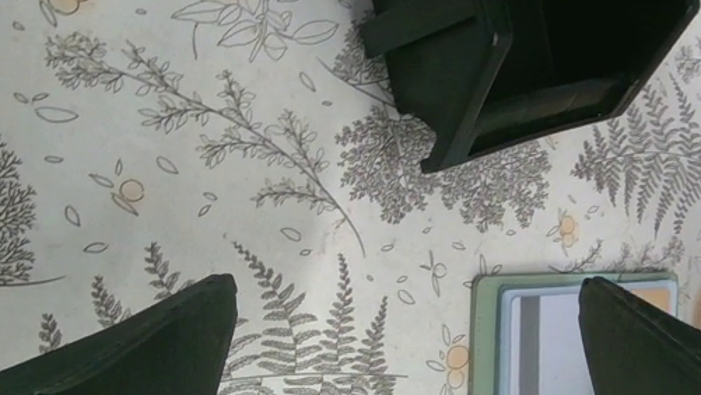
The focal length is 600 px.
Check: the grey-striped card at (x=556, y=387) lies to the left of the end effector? no
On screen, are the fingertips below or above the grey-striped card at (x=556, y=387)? In the image, the fingertips are above the grey-striped card at (x=556, y=387).
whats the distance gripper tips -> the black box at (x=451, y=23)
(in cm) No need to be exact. The gap is 10 centimetres.
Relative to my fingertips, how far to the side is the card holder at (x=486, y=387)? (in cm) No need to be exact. My estimate is 3 centimetres to the right.
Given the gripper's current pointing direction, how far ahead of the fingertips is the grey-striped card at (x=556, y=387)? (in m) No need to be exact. 0.04 metres or so.
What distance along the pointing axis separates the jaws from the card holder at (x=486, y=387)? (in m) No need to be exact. About 0.04 metres.
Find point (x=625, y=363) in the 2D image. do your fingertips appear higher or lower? In the 2D image, the fingertips appear higher than point (x=625, y=363).
